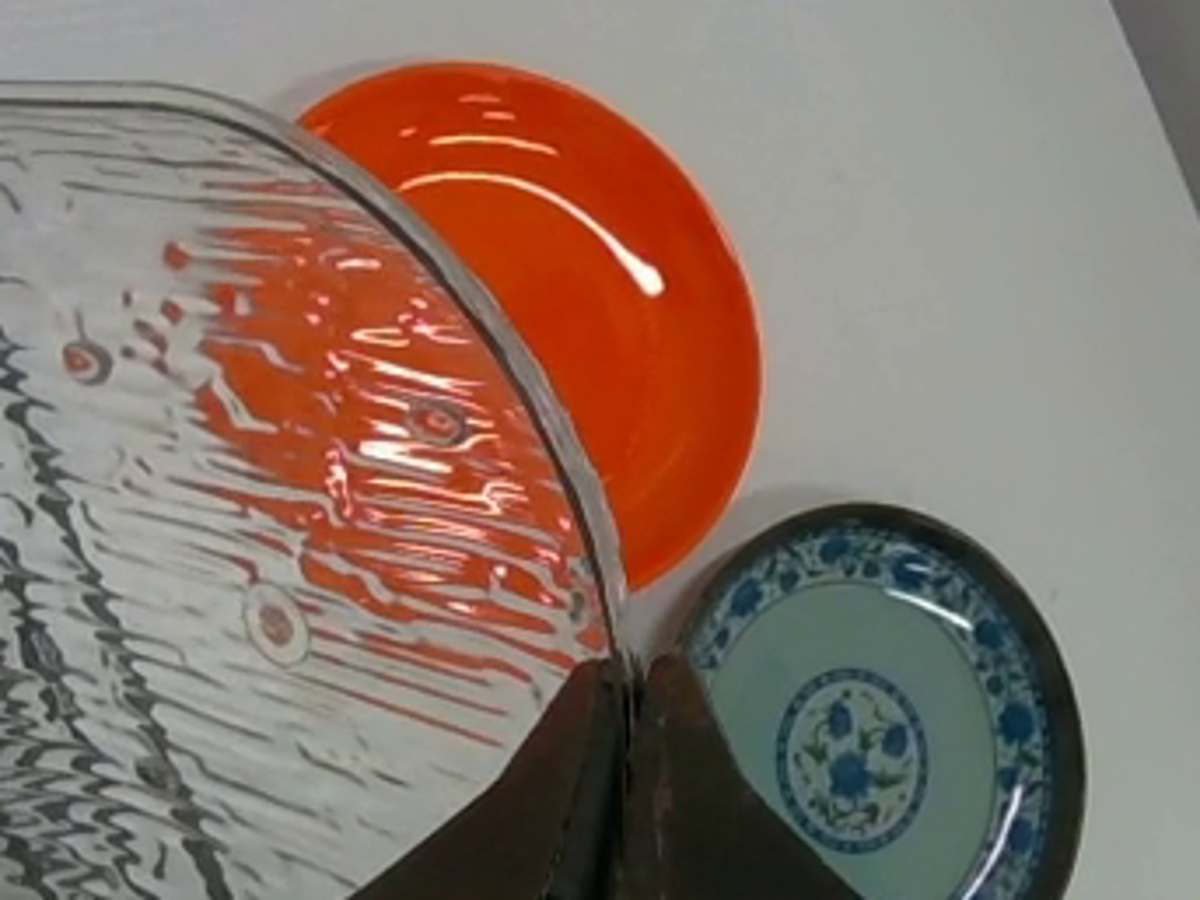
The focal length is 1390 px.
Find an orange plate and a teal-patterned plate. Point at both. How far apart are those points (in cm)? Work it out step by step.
Orange plate: pixel (579, 292), depth ~ 39.0 cm
Teal-patterned plate: pixel (893, 730), depth ~ 41.5 cm
Gap across the image ~ 15.7 cm
Depth gap = 41.5 - 39.0 = 2.5 cm
Total distance = sqrt(gap across the image**2 + depth gap**2) = sqrt(15.7**2 + 2.5**2) = 15.9 cm
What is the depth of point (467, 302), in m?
0.163
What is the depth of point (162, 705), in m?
0.178
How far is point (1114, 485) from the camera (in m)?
0.484
